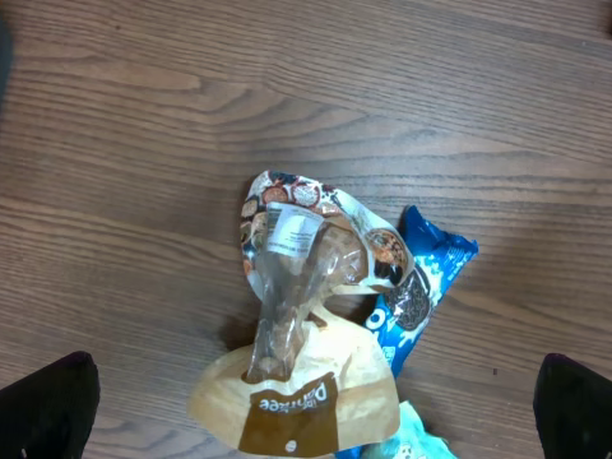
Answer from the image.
Is the fingertip distance to the blue packet near column 443, row 250 shorter than 20 in?
=> yes
Is the fingertip distance to the snack packet near column 292, row 397 shorter than 6.4 in?
=> no
